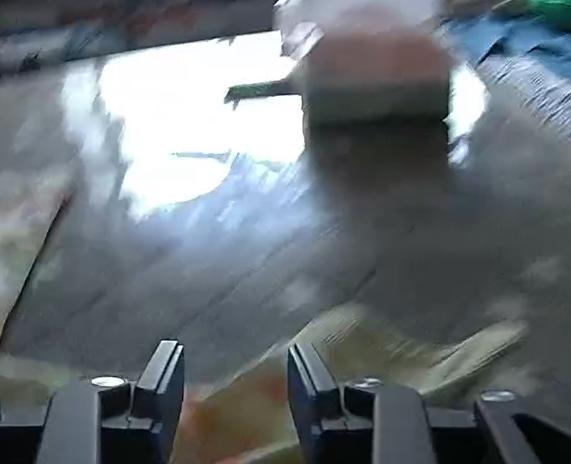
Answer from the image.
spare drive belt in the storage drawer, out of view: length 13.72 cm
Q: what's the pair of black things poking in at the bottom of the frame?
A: gripper fingers
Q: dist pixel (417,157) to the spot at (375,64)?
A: 86 mm
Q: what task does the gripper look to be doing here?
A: It seems to be moving over or reaching for a crumpled cloth on a table.
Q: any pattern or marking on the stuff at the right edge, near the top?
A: There's a whitish, speckled or mottled texture there, though it's blurry.
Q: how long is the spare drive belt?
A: 13.72 cm
